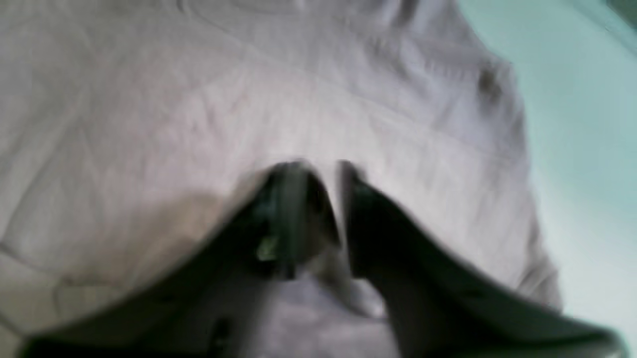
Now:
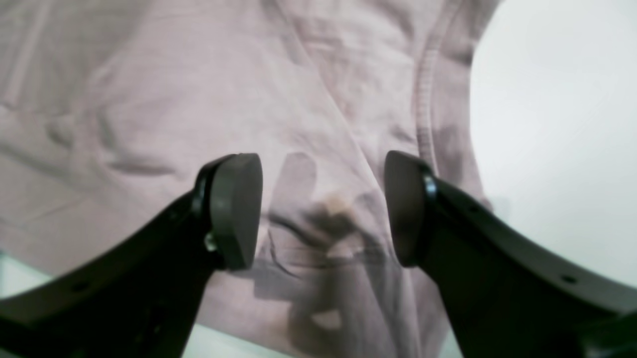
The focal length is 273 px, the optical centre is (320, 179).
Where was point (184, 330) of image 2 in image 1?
on the gripper
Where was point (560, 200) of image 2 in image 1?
out of view
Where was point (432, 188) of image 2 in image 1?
on the gripper
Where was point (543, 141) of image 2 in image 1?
out of view
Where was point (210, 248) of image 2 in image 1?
on the gripper
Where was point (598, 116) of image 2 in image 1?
out of view
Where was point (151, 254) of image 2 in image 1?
on the gripper
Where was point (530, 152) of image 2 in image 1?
out of view
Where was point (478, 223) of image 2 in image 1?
on the gripper
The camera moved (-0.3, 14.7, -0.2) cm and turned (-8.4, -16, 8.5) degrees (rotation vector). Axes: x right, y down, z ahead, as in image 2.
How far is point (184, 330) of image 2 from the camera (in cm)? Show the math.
Same point in image 1: it moves with the camera, so can't triangulate
Depth by eye ≈ 7.5 cm
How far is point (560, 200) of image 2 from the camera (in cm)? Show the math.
Same point in image 1: out of view, so can't triangulate
Depth by eye ≈ 14.2 cm
